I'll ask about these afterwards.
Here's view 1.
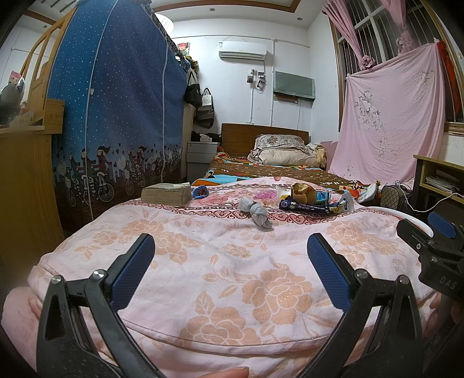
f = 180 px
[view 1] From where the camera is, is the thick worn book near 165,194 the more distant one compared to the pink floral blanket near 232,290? yep
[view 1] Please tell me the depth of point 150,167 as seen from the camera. I'd say 115.9 centimetres.
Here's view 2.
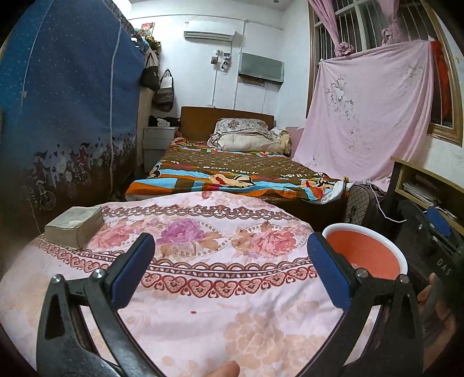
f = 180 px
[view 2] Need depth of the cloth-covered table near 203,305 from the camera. 16.7 centimetres, roughly.
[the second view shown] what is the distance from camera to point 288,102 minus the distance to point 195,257 About 204.1 centimetres.
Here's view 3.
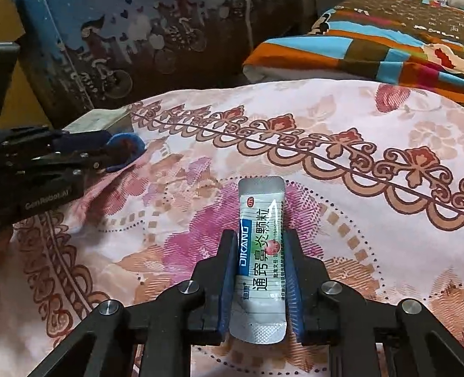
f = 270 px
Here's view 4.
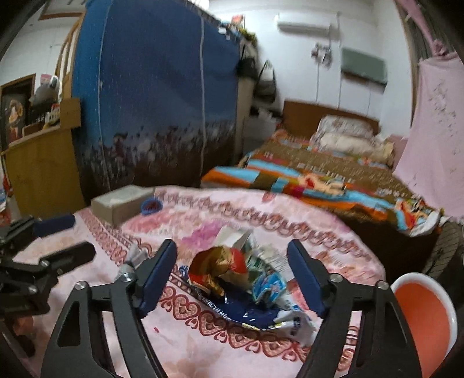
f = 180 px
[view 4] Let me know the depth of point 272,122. About 202.9 centimetres.
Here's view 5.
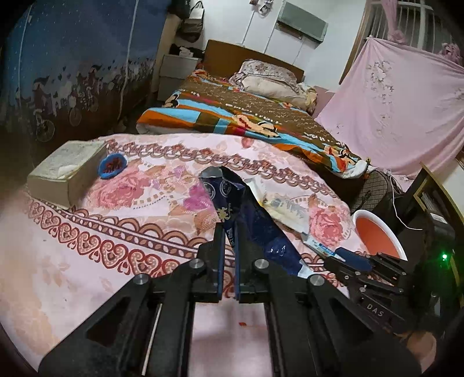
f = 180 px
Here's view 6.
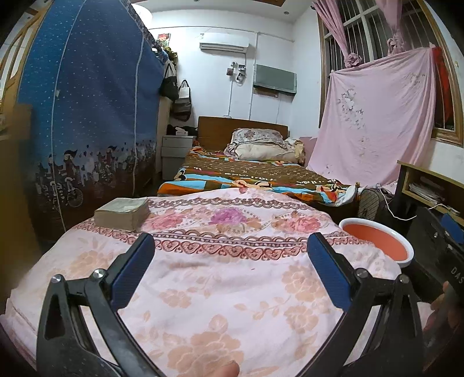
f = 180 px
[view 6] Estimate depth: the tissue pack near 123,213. Around 28.3 centimetres.
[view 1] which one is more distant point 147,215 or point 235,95 Point 235,95 is deeper.
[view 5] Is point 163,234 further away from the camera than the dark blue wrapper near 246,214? yep
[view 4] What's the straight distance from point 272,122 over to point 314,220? Somewhere around 201.4 centimetres.
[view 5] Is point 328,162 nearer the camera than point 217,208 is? nope
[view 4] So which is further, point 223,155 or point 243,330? Point 223,155, I'd say.
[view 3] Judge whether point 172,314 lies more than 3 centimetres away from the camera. yep
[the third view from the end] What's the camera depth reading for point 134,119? 74.1 centimetres, roughly.
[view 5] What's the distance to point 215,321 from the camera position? It's 11.2 centimetres away.
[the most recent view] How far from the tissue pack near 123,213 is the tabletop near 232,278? It's about 22.2 centimetres.
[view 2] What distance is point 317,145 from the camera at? That's 161.6 centimetres.
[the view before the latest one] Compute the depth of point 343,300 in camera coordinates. It's about 5.0 centimetres away.
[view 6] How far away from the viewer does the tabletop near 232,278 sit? Roughly 20.0 centimetres from the viewpoint.
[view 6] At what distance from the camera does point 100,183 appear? The camera is 79.3 centimetres from point 100,183.
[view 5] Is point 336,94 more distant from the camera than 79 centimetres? yep
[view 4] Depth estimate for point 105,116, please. I'd say 60.5 centimetres.
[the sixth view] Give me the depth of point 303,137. The depth is 232.7 centimetres.
